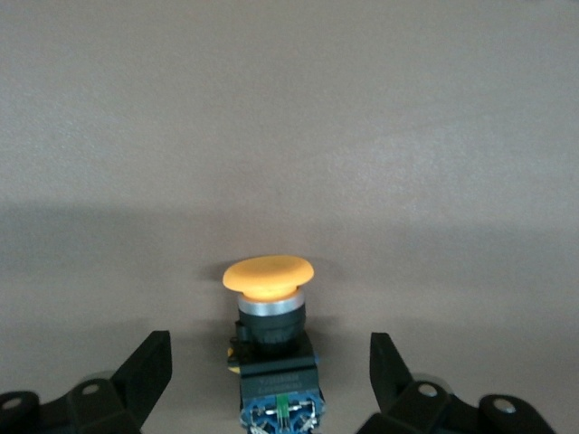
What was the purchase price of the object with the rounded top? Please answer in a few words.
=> The photo cannot tell.
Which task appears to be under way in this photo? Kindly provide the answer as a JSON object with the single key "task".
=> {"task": "positioning a gripper around a push button, possibly to grasp it"}
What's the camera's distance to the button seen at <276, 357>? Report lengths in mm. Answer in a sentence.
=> The depth is 141 mm.
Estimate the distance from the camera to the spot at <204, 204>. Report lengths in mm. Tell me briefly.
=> 162 mm.
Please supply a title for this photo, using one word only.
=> Pushbutton
